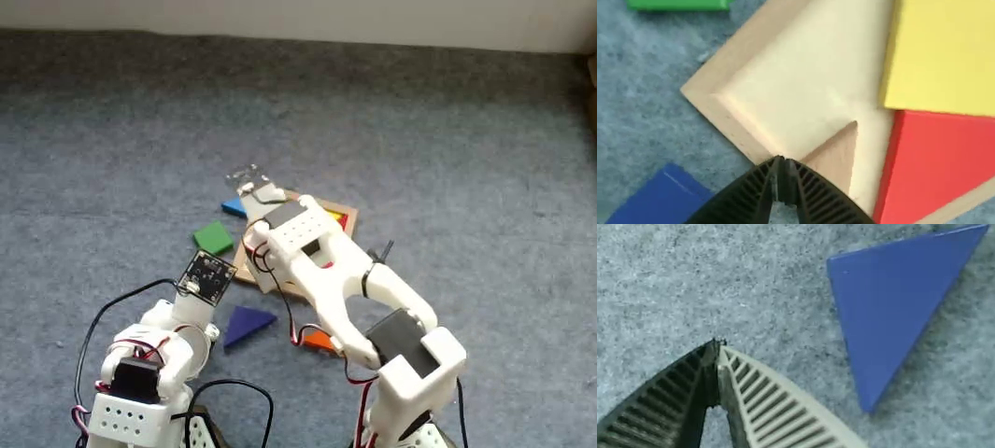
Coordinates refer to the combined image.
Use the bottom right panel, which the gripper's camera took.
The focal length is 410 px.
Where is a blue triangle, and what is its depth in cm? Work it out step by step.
Location: (900, 301)
Endpoints: (831, 257), (928, 319)
Apparent span = sqrt((928 - 831)**2 + (319 - 257)**2) = 115 px
Actual span ~ 3.2 cm
Distance from the camera = focal length * actual span / apparent span = 410 * 3.2 / 115 = 11.4 cm
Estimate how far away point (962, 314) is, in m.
0.123
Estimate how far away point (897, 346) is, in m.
0.117
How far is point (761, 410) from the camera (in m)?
0.092
